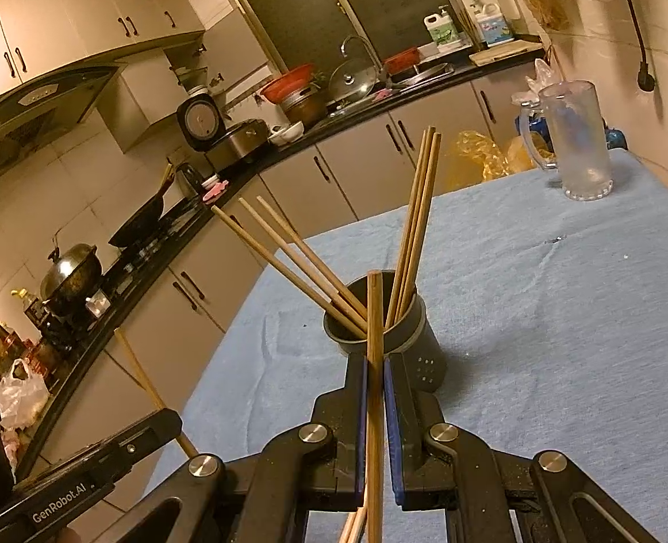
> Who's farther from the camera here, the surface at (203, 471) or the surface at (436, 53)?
the surface at (436, 53)
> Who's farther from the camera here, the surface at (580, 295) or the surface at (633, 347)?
the surface at (580, 295)
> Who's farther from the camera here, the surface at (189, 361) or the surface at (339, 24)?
the surface at (339, 24)
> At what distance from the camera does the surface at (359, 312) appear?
28.5cm
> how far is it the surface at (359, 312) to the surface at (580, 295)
21.5cm
